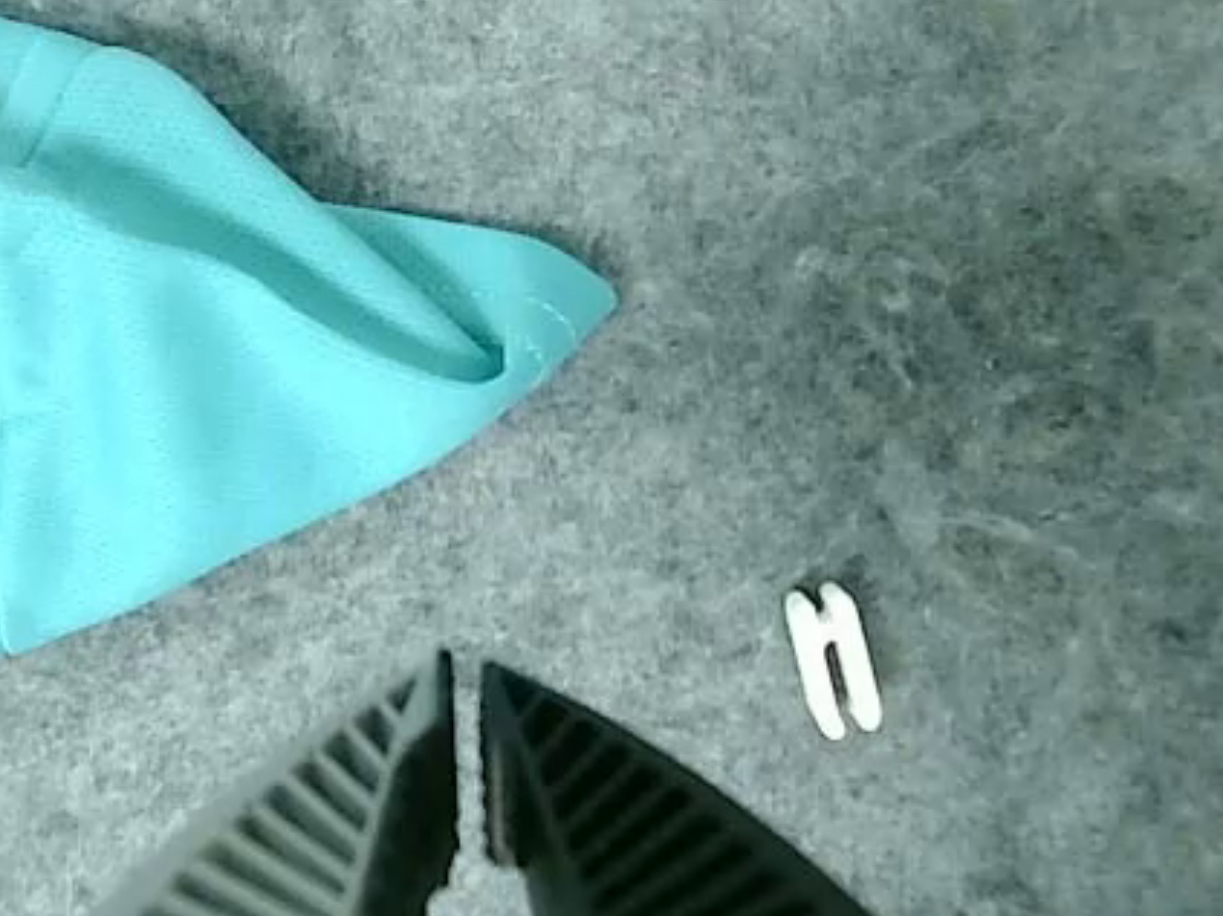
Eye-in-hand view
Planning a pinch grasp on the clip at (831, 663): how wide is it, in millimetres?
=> The clip at (831, 663): about 10 millimetres.
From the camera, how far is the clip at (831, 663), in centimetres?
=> Roughly 18.7 centimetres.
